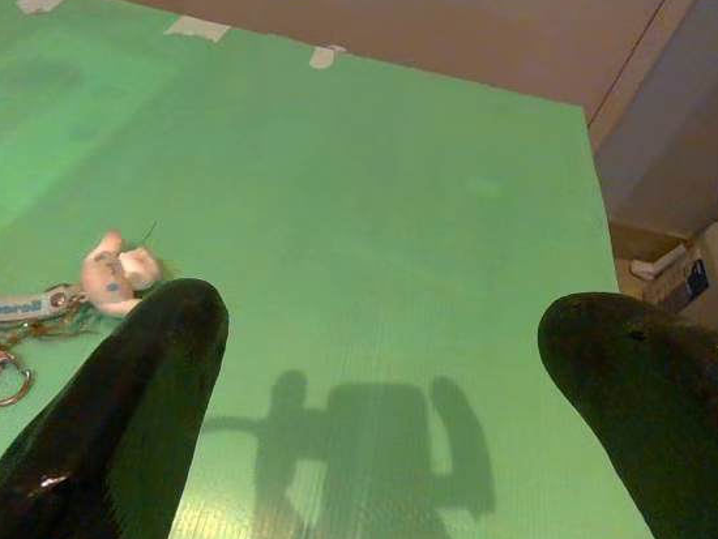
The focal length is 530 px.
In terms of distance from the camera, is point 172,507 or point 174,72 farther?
point 174,72

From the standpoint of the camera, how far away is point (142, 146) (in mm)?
359

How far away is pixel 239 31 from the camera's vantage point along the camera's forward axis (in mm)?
483

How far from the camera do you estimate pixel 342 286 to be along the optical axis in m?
0.305

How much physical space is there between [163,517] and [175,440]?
1.1 cm

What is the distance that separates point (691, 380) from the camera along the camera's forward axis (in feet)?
0.224

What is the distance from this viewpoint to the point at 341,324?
0.941 ft

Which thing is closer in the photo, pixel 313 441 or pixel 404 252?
pixel 313 441

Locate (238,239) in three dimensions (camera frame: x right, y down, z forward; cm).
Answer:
(-7.2, -1.8, 31.6)

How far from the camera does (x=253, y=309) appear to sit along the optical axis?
283mm

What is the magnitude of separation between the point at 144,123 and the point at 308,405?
0.810ft

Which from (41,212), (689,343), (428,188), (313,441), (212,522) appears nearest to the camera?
(689,343)

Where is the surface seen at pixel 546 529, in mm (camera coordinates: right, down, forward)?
(82, 114, 231)

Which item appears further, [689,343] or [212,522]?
[212,522]

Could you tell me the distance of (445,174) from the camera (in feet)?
1.289

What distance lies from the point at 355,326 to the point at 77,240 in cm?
16.4

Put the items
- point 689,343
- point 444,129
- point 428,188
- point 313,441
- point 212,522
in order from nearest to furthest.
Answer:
point 689,343 → point 212,522 → point 313,441 → point 428,188 → point 444,129

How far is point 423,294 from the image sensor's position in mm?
311

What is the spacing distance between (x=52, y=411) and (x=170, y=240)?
0.257 m

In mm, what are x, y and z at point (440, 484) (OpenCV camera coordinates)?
(37, 97, 237)

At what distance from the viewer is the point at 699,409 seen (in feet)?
0.216

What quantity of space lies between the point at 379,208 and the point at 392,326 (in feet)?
0.319

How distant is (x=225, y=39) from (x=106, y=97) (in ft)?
0.430
